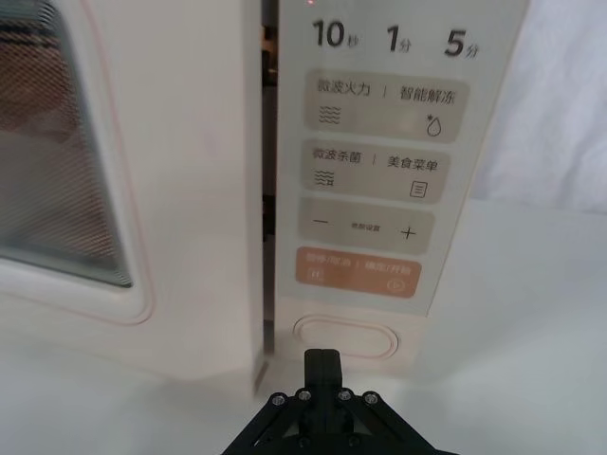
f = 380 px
Along the viewing direction, how far away is the orange rectangular key at [358, 273] (cm)? Roughly is fine.
=> 18
Find out if the point at [516, 301] is farther than 49 cm from the camera
=> nope
The wide cream-white pill-shaped button at [343, 336] vs the point at [486, 57], which is nearer the lens?
=> point at [486, 57]
Estimate the camera's range to the point at [424, 306]. Measure in cm. Roughly is fine.
=> 18
Please identify which of the point at [337, 309] and the point at [574, 307] is nearest the camera.
=> point at [337, 309]
which one closer to camera, the point at [383, 135] or the point at [518, 257]?
=> point at [383, 135]
How far is the wide cream-white pill-shaped button at [343, 336] from the point at [424, 306] (cm)? Roughly is fine.
=> 5
